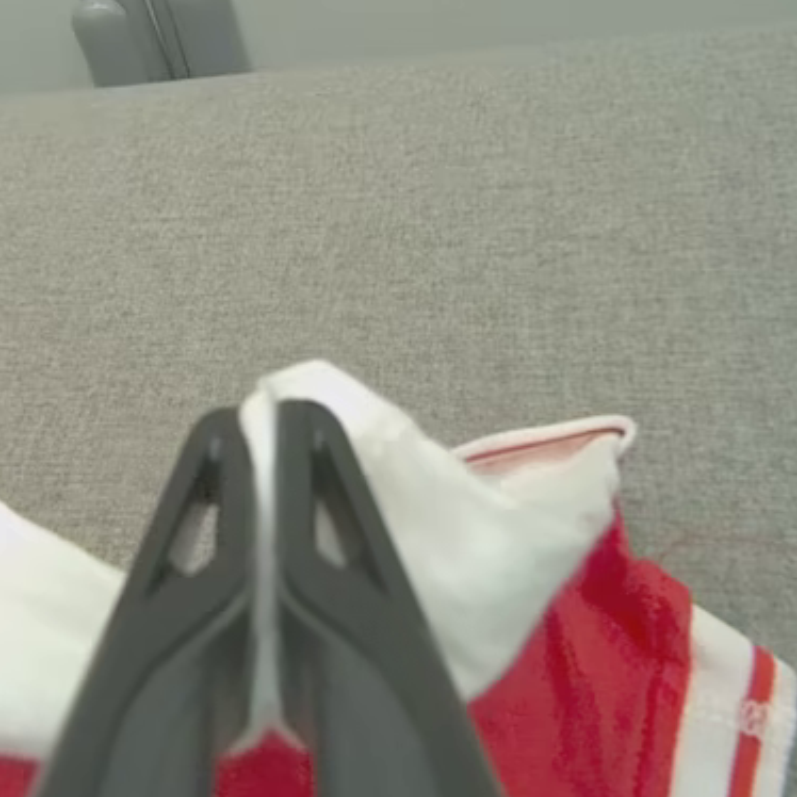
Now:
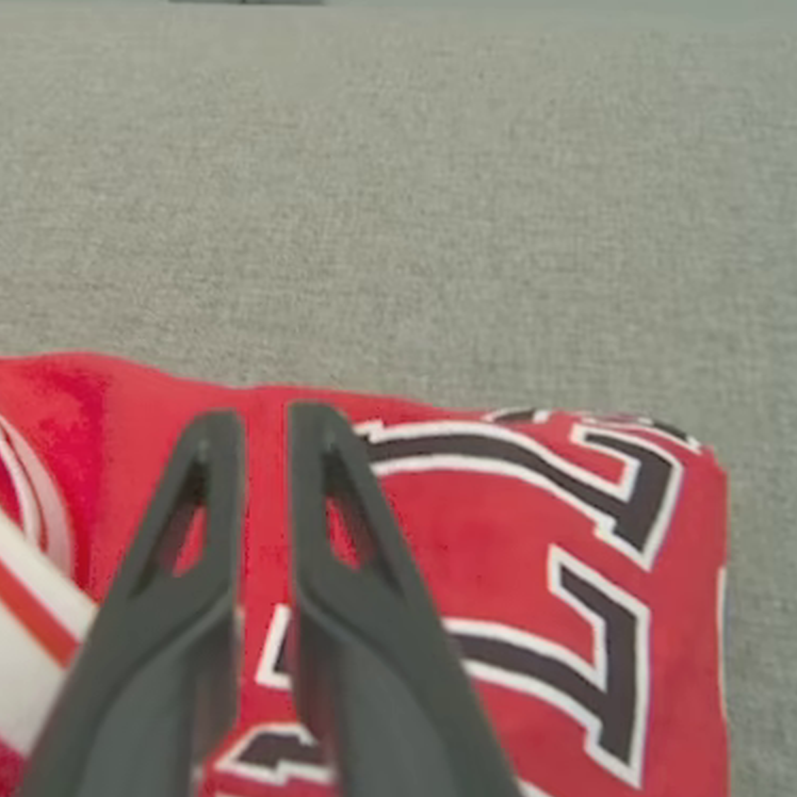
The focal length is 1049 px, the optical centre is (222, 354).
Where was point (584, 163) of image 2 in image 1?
[354, 311]
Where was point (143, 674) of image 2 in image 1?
on the gripper
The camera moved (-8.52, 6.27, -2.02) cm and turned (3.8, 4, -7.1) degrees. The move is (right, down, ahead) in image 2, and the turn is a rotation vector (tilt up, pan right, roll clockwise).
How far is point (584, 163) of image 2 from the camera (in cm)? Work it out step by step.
In image 1: (354, 311)
Lens distortion: small
With the camera's turn undone = (354, 311) rotated by (-3.8, -4, 7.1) degrees = (280, 393)
Shift in x = 280 - 584 = -304 px
Pixels from centre = 280 - 222 = 58 px
Depth = (focal length * move right - pixels from centre * move ahead) / shift = (1049 * (-8.52) - 58 * (-2.02)) / (-304) = (-8937.48 - (-117.16)) / (-304) = -8820.32 / (-304) = 29.0 cm
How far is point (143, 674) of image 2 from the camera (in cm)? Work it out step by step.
In image 1: it moves with the camera, so can't triangulate
Depth by eye ≈ 7.1 cm
